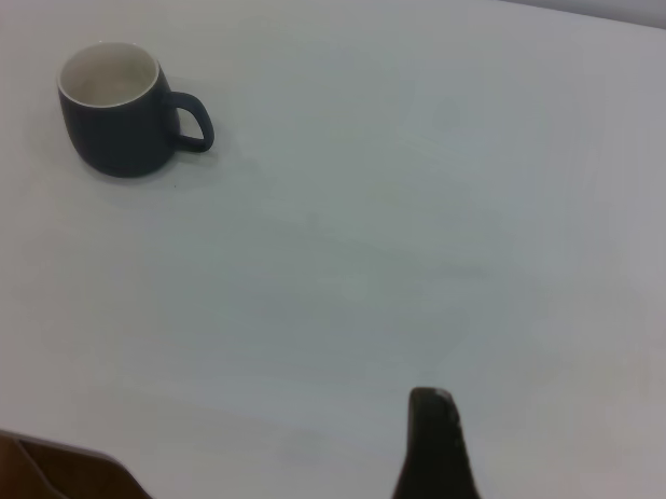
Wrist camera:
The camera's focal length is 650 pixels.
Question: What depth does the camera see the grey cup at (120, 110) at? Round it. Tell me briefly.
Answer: 0.52 metres from the camera.

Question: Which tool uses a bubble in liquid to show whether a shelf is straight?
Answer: A spirit level

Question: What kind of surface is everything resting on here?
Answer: It's a plain, smooth, pale tabletop that is mostly empty.

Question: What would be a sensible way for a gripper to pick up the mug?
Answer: Grip it gently by the handle or around the body, and keep it upright in case there is something inside.

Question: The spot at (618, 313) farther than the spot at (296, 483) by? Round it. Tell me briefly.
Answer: 0.08 metres.

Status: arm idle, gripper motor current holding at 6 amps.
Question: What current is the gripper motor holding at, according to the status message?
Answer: The gripper motor current is holding at 6 amps.

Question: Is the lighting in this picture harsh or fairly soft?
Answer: The lighting is fairly soft and even, with only faint shadows and reflections.

